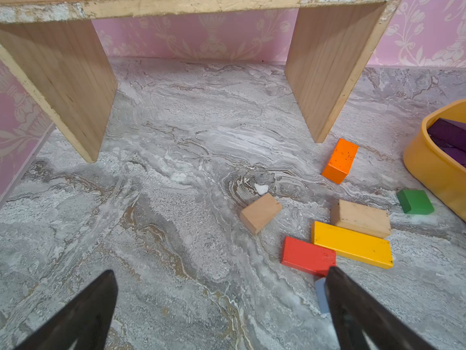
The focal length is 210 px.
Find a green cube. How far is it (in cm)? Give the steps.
Pixel: (414, 200)
Opposite edges: (415, 189), (415, 213)
Apparent size = 213 - 189 = 24 px
Actual size ≈ 3.3 cm
Depth = focal length * actual size / apparent size = 210 * 3.3 / 24 = 28.9 cm
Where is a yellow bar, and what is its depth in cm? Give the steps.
Pixel: (368, 249)
Opposite edges: (349, 258), (356, 232)
Apparent size = sqrt((356 - 349)^2 + (258 - 232)^2) = 27 px
Actual size ≈ 3.2 cm
Depth = focal length * actual size / apparent size = 210 * 3.2 / 27 = 24.9 cm
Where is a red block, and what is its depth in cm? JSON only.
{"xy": [305, 257], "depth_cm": 25.4}
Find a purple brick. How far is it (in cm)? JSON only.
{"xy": [443, 129], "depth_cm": 31.7}
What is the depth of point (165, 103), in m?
0.43
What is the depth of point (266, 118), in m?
0.40
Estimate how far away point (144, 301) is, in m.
0.24
